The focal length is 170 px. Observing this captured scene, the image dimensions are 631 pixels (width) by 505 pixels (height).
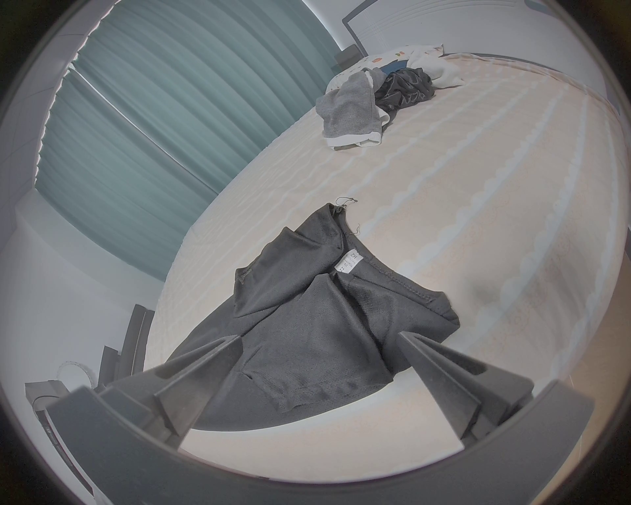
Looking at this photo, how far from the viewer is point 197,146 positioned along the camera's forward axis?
1.138m

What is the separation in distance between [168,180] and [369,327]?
1956 millimetres

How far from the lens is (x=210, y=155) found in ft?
4.050

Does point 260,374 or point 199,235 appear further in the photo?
point 199,235

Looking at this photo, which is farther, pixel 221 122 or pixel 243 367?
pixel 221 122

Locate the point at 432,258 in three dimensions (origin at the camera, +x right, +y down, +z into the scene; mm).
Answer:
(107, 5, 137)

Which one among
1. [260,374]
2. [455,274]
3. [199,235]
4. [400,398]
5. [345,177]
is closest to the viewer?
[400,398]

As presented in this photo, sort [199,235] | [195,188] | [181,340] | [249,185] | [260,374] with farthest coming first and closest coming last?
[195,188], [199,235], [249,185], [181,340], [260,374]

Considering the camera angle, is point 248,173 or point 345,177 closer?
point 345,177

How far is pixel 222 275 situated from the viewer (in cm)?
37.6

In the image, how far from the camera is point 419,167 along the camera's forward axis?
0.196 metres

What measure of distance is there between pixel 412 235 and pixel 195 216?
78.90 inches

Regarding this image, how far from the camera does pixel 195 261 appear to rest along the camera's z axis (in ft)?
1.999

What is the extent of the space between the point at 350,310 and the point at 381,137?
0.329 metres

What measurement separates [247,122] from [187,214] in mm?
1104

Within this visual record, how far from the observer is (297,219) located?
302mm

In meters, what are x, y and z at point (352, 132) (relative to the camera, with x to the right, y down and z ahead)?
(0.078, -0.249, 0.304)

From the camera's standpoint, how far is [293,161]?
48.4 cm

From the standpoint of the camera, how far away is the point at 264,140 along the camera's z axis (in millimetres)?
1298

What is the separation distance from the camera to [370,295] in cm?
14.3

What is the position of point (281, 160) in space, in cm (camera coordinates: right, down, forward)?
(-12.9, -34.9, 58.9)

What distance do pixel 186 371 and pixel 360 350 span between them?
116mm

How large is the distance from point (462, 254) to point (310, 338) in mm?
158
